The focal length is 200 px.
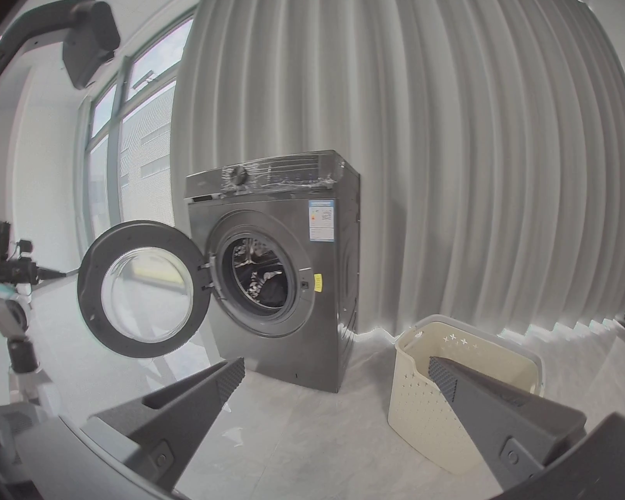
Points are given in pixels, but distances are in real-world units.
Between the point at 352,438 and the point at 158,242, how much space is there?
87.3cm

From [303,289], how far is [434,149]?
833mm

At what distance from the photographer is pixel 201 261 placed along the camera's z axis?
681 mm

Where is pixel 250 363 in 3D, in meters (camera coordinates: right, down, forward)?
(-0.281, 0.489, 0.788)

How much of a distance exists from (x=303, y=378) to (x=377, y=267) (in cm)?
61.5

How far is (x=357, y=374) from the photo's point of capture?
759mm

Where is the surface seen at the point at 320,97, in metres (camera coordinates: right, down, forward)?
(0.020, -0.733, 0.834)

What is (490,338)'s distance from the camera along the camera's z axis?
0.414m

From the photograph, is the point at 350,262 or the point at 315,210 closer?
the point at 315,210

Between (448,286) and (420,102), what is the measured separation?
2.871 feet

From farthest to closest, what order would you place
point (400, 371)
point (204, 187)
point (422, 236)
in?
point (422, 236), point (204, 187), point (400, 371)

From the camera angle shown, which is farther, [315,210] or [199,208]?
[199,208]

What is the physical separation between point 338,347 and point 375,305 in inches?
18.74

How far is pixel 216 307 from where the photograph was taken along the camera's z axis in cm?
77.0

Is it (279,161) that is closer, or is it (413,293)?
(279,161)

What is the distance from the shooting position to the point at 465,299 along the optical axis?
0.820 metres

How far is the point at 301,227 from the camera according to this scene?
0.550 m

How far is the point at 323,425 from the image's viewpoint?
53.7 cm

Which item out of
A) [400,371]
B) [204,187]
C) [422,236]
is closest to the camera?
[400,371]

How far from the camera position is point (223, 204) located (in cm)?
63.2

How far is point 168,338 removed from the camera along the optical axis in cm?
55.4

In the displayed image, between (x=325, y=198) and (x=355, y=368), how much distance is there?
738 millimetres

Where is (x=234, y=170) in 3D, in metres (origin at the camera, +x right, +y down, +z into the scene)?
(-0.242, -0.241, 0.582)
